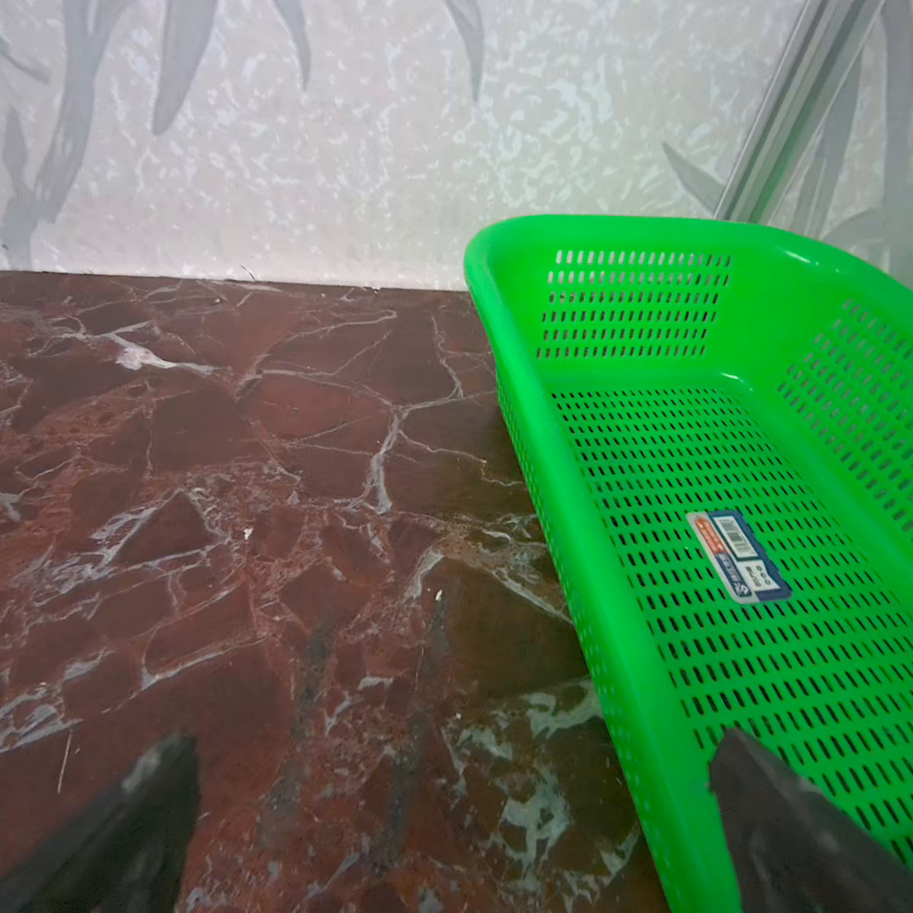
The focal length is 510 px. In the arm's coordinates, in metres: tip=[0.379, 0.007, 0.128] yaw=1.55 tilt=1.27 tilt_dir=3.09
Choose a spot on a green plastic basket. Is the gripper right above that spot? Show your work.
Green plastic basket: pixel (497, 332)
Where the gripper would land: (413, 884)
Error right in the image ≈ 0.026 m
Error up in the image ≈ 0.169 m
Image right, in the arm's axes = (cos(yaw), sin(yaw)) = (cos(1.55), sin(1.55)) = (0.021, 1.000)
Image up, in the arm's axes = (-sin(yaw), cos(yaw)) = (-1.000, 0.021)
Move = error right × image right + error up × image up = 0.026 × (0.021, 1.000) + 0.169 × (-1.000, 0.021) = (-0.168, 0.030) m
Target = tip + move = (0.379, 0.007) + (-0.168, 0.030) = (0.211, 0.037) m
Distance to move = √((-0.168)² + 0.030²) = 0.171 m
Lined up (within 0.02 m)? 0.171 ≥ 0.02, so no
